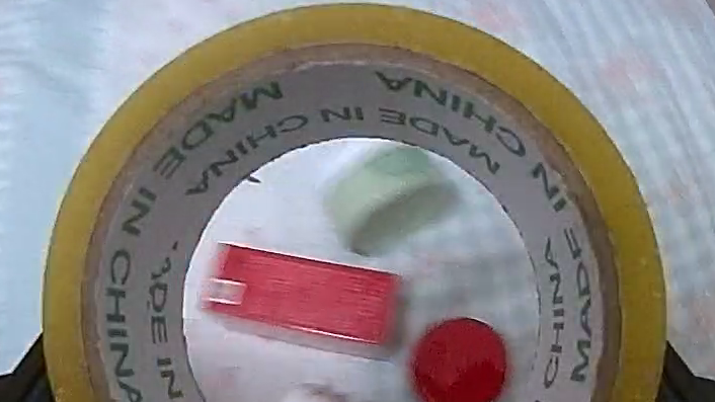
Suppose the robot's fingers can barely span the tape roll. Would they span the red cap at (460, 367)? Yes
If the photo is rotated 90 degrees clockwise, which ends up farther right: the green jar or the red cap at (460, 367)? The green jar
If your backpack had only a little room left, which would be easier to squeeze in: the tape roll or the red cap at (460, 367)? The red cap
